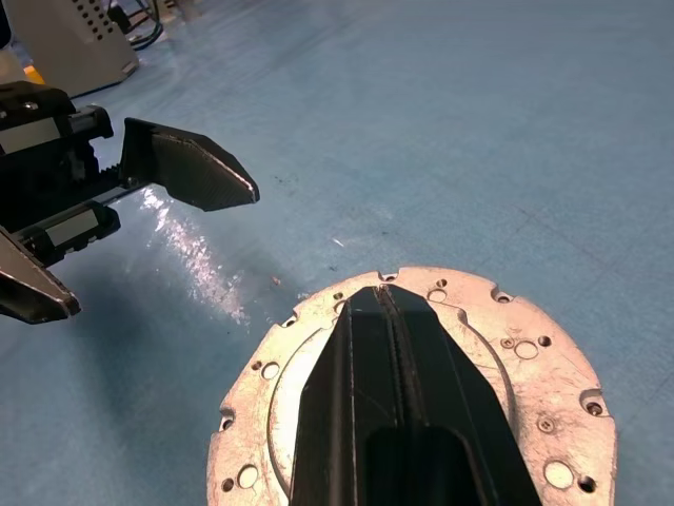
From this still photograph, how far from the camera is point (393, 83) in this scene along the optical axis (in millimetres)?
311

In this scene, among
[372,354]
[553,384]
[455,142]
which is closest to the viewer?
[372,354]

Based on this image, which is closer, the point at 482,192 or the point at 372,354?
the point at 372,354

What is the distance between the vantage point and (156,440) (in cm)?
16.1

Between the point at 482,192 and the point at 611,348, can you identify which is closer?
the point at 611,348

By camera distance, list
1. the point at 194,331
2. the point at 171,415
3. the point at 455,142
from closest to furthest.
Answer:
the point at 171,415 < the point at 194,331 < the point at 455,142

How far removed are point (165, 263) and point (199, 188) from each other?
0.306ft

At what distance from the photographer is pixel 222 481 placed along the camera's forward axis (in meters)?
0.10

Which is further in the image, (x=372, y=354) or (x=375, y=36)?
(x=375, y=36)

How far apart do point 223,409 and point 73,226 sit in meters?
0.11

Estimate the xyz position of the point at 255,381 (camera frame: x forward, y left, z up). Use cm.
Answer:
(11.7, 2.1, -3.6)

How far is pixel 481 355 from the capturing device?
10.6cm

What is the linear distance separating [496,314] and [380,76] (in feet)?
0.87

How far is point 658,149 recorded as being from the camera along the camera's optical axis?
0.19 m

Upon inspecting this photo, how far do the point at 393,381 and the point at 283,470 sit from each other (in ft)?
0.15

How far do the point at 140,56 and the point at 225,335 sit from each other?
2.089 ft

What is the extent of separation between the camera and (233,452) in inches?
4.07

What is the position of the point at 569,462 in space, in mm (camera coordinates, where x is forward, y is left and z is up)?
(84, -49, -43)

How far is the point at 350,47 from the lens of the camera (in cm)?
39.6

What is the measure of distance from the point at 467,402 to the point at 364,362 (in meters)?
0.02

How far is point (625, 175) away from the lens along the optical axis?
18.6 cm

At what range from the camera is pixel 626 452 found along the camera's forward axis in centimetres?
11.3

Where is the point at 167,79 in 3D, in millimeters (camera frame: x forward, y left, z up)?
(516, 202, 216)
